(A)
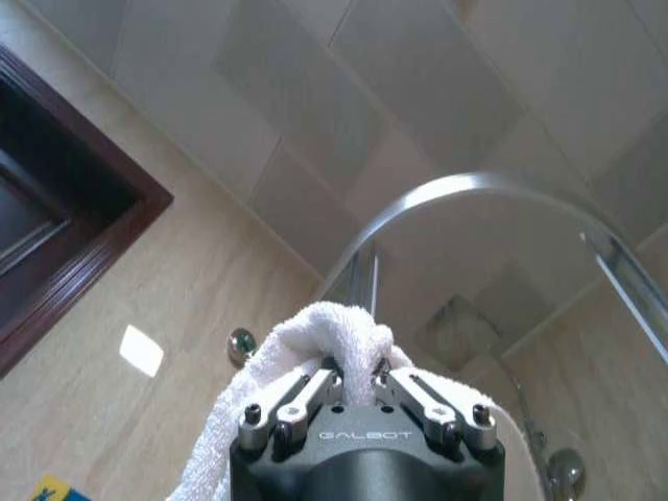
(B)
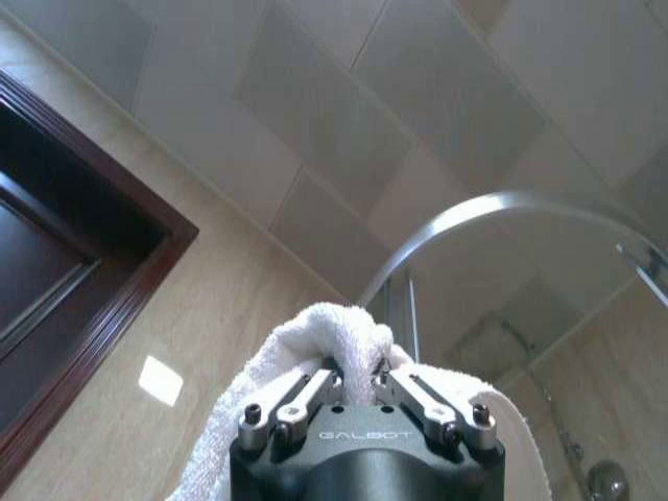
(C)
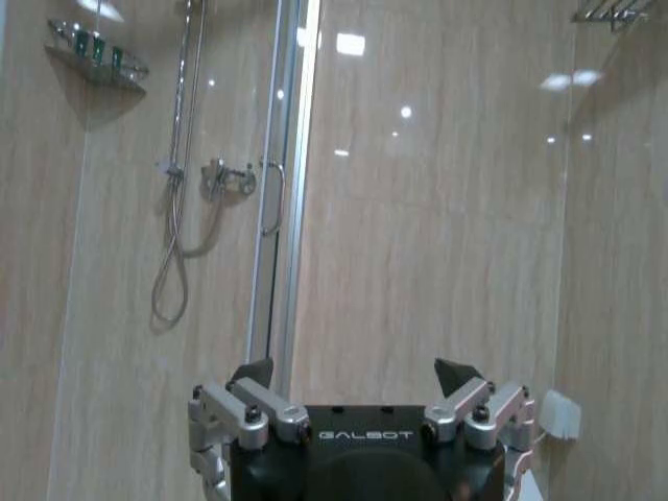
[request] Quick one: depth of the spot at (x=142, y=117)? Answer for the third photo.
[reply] 1.316 metres
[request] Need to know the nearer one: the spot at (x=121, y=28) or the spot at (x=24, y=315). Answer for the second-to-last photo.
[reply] the spot at (x=24, y=315)
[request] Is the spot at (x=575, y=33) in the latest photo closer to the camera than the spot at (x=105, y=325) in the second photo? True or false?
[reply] false
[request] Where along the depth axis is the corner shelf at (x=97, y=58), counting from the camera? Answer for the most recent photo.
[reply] 1.208 metres
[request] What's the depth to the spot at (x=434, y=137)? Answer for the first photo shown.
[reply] 1.159 metres
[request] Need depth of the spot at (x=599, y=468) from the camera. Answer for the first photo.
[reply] 1.000 metres
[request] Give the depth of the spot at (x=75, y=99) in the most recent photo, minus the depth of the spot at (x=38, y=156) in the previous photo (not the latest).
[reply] 0.184 metres
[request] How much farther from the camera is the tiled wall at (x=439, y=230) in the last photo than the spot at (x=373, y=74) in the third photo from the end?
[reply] 0.214 metres
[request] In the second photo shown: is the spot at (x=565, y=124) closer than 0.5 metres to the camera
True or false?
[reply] false
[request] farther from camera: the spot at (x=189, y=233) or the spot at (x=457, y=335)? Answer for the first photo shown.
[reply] the spot at (x=457, y=335)
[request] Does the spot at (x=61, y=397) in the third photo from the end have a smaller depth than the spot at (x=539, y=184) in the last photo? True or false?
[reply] true
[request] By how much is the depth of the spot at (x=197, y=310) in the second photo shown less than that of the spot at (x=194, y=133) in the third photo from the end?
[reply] 0.277 metres
